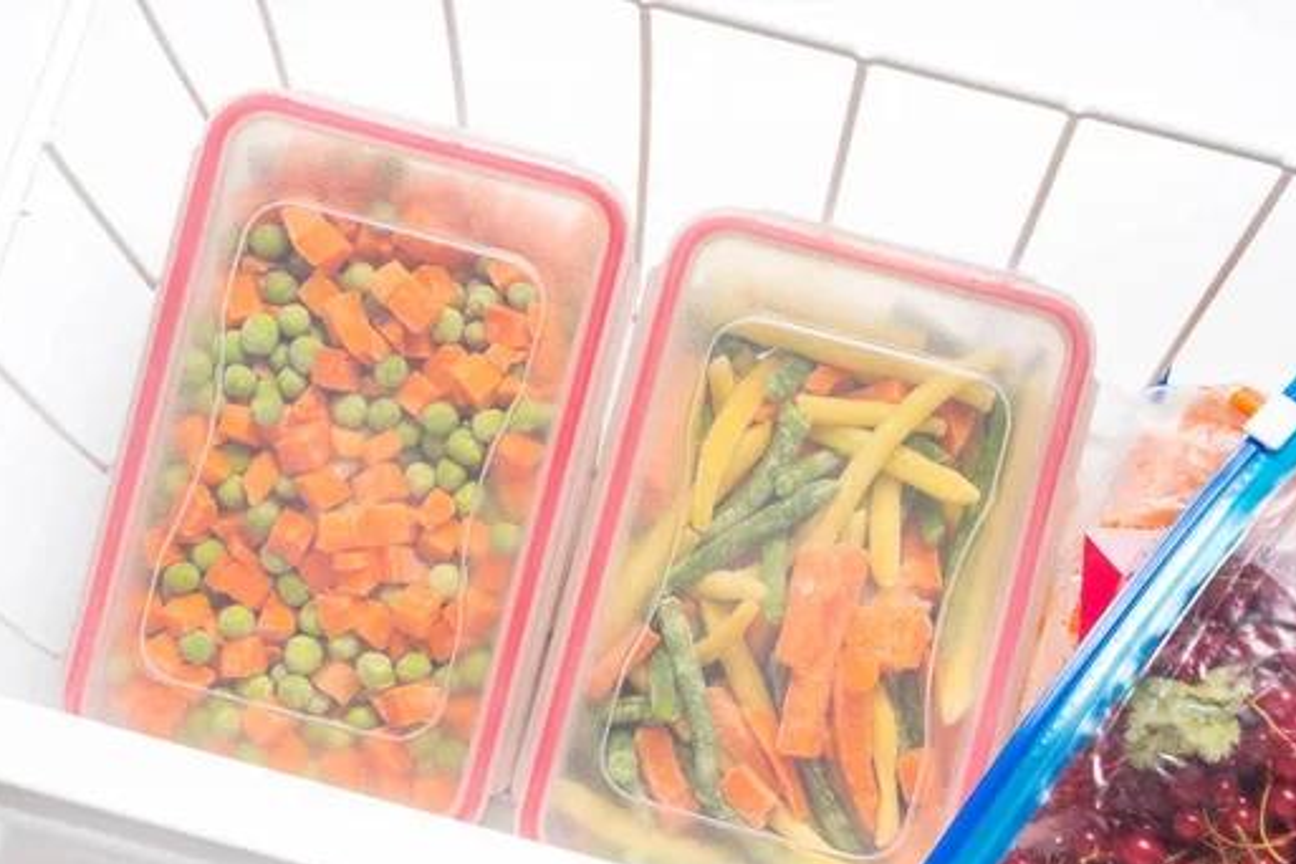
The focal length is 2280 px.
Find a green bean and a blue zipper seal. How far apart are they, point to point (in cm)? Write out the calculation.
Green bean: at (690, 696), depth: about 58.0 cm
Blue zipper seal: at (1110, 660), depth: about 52.9 cm
Difference in the image plane: about 9.8 cm
Depth difference = 58.0 - 52.9 = 5.1 cm
Distance = sqrt(difference in the image plane^2 + depth difference^2) = sqrt(9.8^2 + 5.1^2) = 11.0 cm
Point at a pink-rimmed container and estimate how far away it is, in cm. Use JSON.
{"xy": [546, 372], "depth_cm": 59.7}
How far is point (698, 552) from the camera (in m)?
0.586
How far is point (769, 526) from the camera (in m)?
0.585
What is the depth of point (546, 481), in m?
0.592
